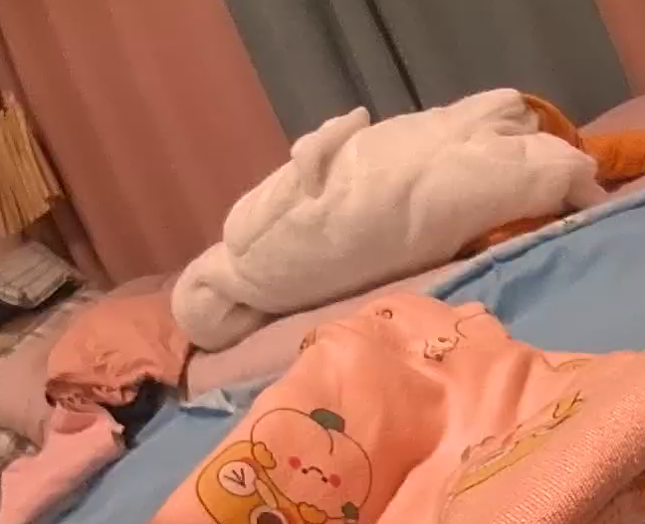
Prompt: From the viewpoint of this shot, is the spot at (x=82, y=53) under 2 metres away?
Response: Yes.

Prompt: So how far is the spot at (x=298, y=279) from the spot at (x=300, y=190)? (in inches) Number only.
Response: 4.5

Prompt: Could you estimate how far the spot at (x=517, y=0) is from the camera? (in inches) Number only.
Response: 47.8

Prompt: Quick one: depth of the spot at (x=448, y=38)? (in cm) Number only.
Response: 129.4

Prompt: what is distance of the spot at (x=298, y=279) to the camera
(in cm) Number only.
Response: 76.0

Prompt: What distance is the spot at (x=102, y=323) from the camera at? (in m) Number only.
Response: 0.954

